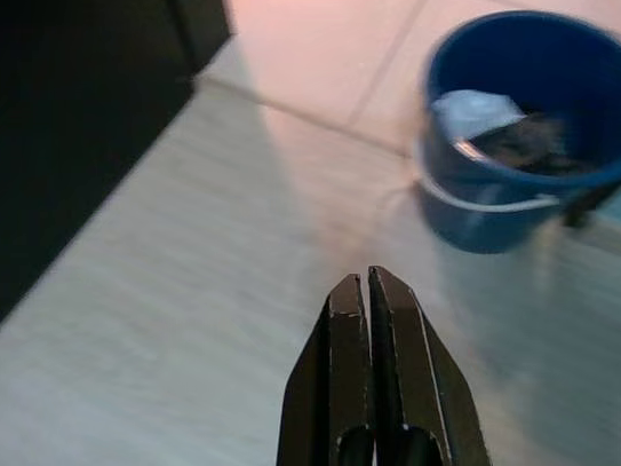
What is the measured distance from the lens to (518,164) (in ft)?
2.177

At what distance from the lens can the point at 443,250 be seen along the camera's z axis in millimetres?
802

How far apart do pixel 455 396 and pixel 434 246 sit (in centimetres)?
75.2

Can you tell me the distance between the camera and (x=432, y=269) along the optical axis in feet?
2.585

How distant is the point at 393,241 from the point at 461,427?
2.450ft

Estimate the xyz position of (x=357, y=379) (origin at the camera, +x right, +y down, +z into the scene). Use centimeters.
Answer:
(0.7, 2.2, 7.2)

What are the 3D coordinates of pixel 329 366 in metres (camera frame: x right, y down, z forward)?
(0.003, 0.022, 0.076)

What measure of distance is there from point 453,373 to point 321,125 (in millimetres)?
864

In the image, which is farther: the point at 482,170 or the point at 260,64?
the point at 260,64

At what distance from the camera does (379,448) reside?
0.242 feet

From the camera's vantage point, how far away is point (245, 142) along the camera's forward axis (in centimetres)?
89.9

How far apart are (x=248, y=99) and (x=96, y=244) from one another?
40.4 centimetres

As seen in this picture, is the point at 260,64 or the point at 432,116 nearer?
the point at 432,116

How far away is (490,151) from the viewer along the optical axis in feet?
2.261

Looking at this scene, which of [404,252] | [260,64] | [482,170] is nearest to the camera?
[482,170]

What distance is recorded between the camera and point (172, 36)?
825 millimetres

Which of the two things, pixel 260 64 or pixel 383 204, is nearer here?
pixel 383 204

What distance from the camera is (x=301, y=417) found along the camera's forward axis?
7.3cm

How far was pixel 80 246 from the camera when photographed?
820 millimetres

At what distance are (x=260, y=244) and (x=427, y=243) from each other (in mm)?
288

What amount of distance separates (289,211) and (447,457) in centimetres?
77.8

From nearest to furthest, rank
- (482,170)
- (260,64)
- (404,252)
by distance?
(482,170)
(404,252)
(260,64)

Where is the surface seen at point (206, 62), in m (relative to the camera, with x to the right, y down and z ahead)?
(-0.214, -0.352, 0.959)
